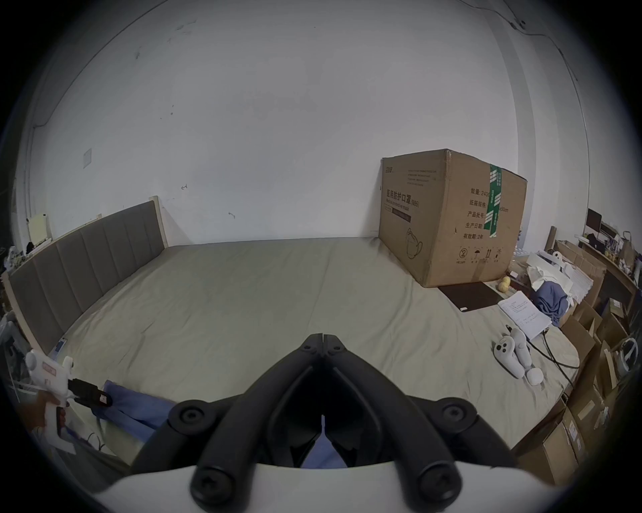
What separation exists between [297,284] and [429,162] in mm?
652

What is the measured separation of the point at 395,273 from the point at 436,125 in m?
1.039

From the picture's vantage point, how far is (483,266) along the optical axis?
2.030 ft

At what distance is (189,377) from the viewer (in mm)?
304

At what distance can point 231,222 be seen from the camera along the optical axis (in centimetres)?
111.3

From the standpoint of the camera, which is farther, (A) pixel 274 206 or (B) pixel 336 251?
(A) pixel 274 206

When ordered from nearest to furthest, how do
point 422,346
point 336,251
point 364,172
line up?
1. point 422,346
2. point 336,251
3. point 364,172

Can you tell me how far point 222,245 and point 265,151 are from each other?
2.031 feet

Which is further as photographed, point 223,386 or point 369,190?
point 369,190

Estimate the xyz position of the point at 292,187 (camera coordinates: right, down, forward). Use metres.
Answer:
(-0.163, -0.405, 1.060)

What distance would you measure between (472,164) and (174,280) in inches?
49.14

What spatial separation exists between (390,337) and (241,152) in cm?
115.8

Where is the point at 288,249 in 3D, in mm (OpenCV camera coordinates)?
(-166, -36, 982)

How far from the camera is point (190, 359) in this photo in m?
0.347

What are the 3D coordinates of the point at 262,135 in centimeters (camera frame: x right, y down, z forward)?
(-33.3, -69.7, 92.0)

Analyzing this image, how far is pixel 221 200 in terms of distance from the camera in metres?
1.051

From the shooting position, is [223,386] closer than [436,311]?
Yes

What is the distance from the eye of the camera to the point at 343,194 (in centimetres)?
109.3

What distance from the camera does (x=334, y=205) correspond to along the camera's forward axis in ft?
3.666

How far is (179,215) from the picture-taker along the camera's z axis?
3.473 ft

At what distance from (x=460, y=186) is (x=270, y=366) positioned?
75.3cm

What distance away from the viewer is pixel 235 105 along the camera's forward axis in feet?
2.678

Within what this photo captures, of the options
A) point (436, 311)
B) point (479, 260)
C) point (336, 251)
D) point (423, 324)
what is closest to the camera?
point (423, 324)
